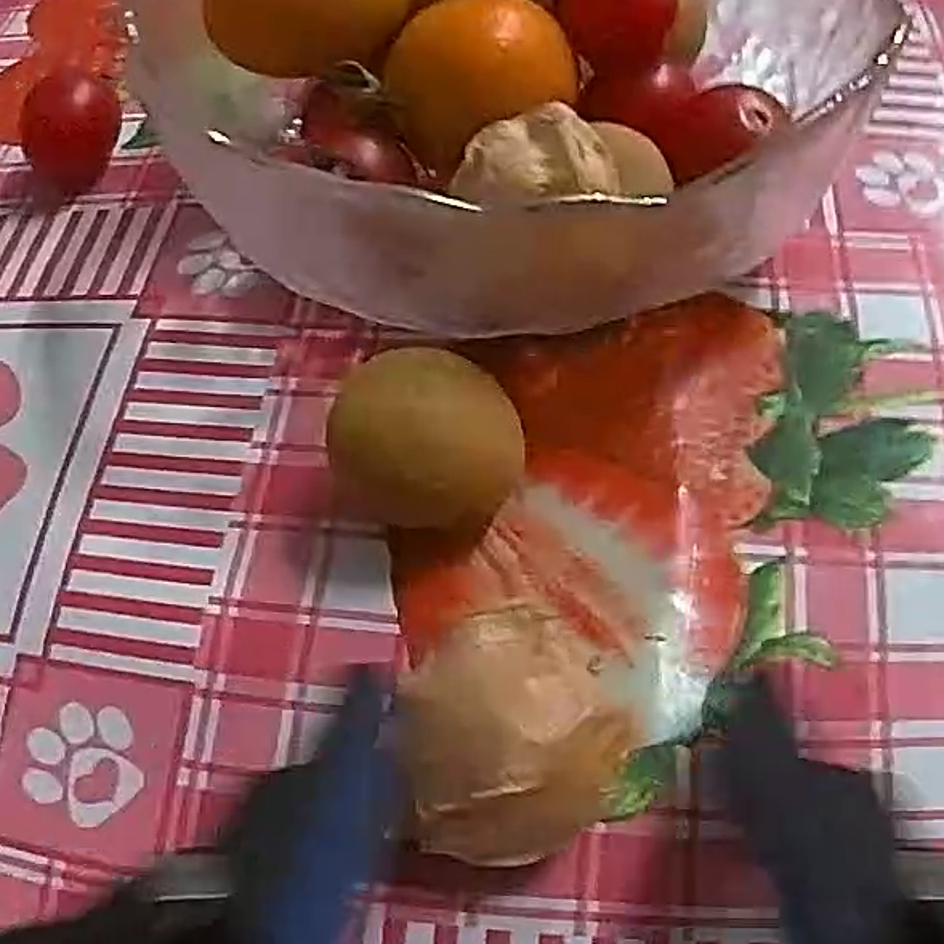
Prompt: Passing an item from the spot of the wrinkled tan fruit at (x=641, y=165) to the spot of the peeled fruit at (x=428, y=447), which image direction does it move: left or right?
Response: left

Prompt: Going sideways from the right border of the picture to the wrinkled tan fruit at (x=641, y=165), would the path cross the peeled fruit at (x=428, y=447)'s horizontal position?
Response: no

